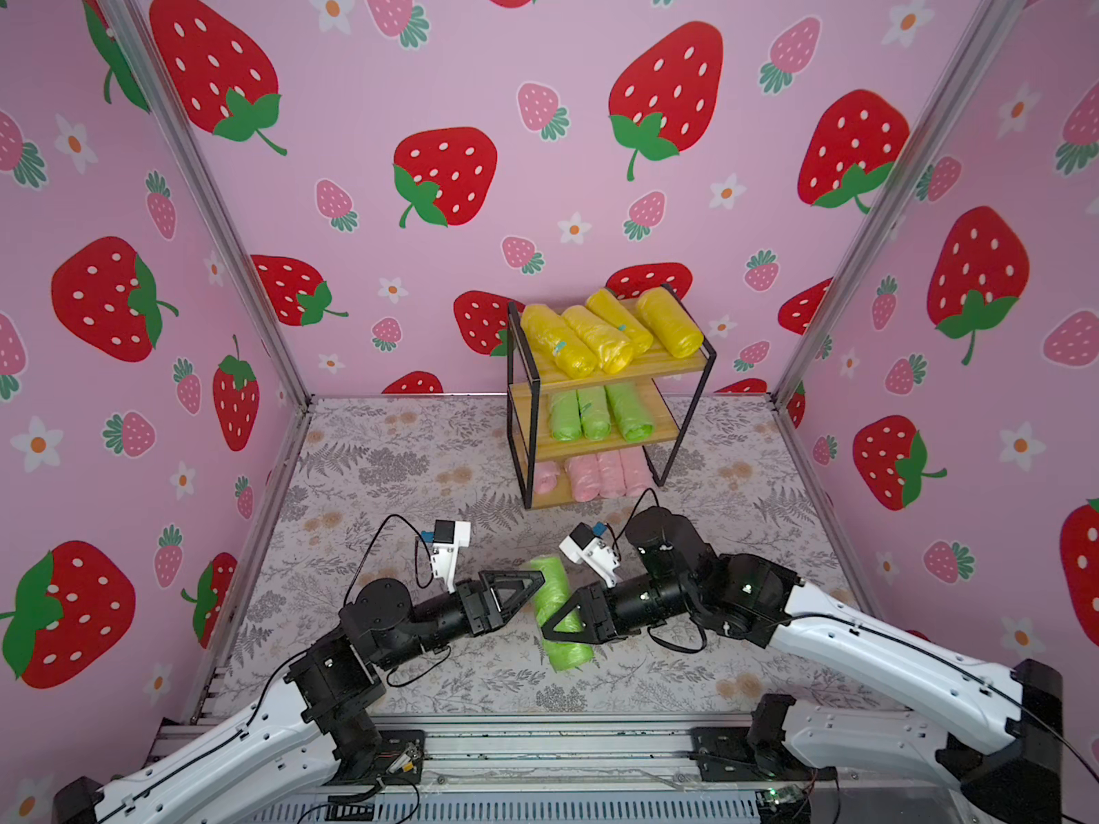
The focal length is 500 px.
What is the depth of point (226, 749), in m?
0.479
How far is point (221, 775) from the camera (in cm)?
46.8
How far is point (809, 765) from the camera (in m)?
0.618
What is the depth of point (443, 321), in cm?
111.6
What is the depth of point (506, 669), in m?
0.840
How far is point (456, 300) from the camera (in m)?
1.078
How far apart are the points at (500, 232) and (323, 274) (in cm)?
37.2
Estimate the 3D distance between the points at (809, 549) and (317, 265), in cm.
112.1
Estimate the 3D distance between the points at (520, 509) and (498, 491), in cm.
6.5
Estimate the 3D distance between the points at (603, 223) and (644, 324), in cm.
24.6
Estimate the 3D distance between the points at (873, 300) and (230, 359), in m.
1.240
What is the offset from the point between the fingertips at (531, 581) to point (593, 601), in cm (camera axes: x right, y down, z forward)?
7.2, 1.1, -4.6
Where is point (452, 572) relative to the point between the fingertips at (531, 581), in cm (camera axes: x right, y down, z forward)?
-9.7, -2.1, -3.7
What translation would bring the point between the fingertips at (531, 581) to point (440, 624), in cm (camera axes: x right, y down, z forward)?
-10.8, 3.2, -6.5
